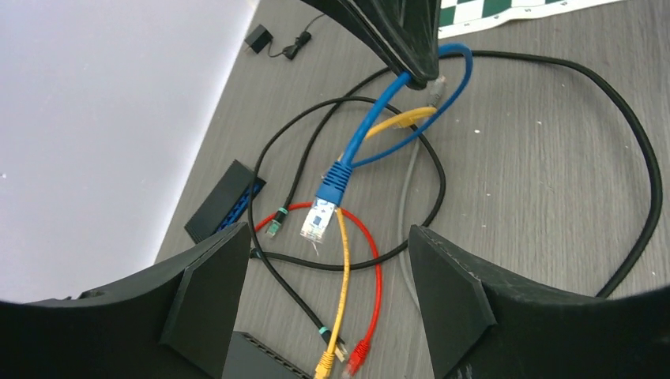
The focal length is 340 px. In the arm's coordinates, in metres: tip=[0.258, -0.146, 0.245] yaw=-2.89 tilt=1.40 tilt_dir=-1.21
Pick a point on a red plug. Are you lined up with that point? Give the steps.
Red plug: at (359, 354)
Spot straight below the gripper: (457, 309)
Offset right in the picture ≈ -0.101 m
Offset up in the picture ≈ -0.037 m
Picture right, in the arm's axes = (cos(yaw), sin(yaw)) = (cos(-2.89), sin(-2.89)) = (-0.969, -0.249)
Picture up, in the arm's axes = (-sin(yaw), cos(yaw)) = (0.249, -0.969)
Move = offset right × picture right + offset up × picture up = -0.101 × (-0.969, -0.249) + (-0.037) × (0.249, -0.969) = (0.089, 0.061) m
Target = tip + move = (0.258, -0.146) + (0.089, 0.061) = (0.347, -0.085) m
Distance to move = √(0.089² + 0.061²) = 0.108 m
Lined up (within 0.02 m)? 0.108 ≥ 0.02, so no
